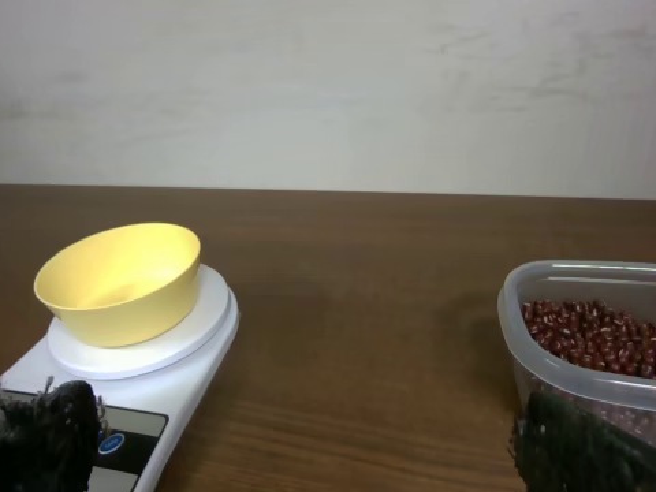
Is the white scale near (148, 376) sitting left or right of the fingertips? Use a full sentence. Answer: To center on the white scale, the arm must translate left.
State whether the pale yellow bowl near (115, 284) appears left or right of the gripper. Use a full sentence. Answer: With respect to the fingers, the pale yellow bowl is located on the left.
